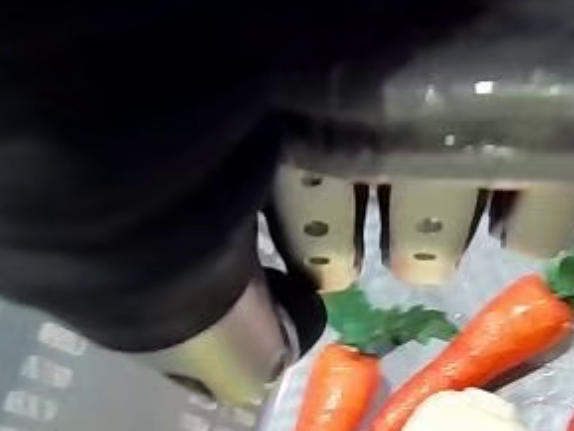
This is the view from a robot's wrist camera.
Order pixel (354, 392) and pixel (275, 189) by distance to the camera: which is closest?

Pixel (275, 189), by the look of it.

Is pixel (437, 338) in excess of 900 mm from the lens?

No.

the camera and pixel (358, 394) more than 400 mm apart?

No.

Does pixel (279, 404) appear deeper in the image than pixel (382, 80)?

Yes.

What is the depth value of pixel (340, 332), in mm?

The depth is 378 mm.

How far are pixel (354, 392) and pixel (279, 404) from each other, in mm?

Close to 71 mm.

